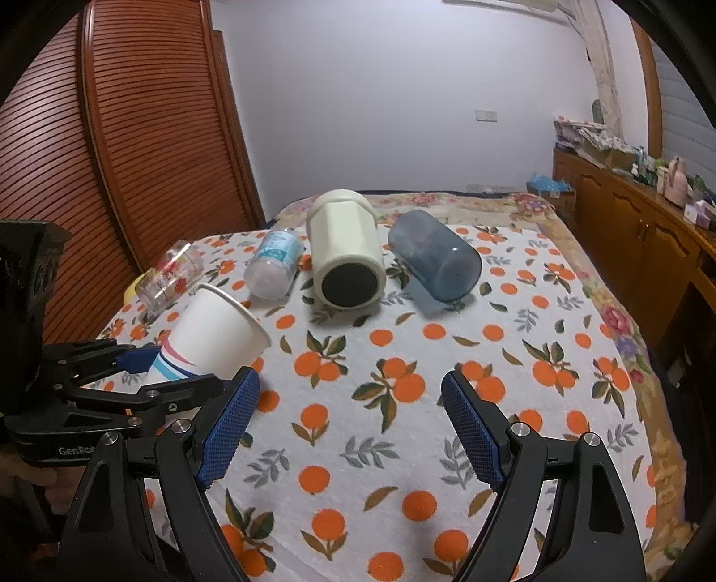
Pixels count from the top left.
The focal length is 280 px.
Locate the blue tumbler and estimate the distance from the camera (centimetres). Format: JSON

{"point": [436, 262], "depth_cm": 24}

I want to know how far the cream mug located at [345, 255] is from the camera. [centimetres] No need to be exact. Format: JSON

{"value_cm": 24}

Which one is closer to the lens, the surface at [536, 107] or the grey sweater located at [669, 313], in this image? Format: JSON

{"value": null}

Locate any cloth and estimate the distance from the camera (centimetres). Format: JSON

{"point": [403, 425], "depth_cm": 17}

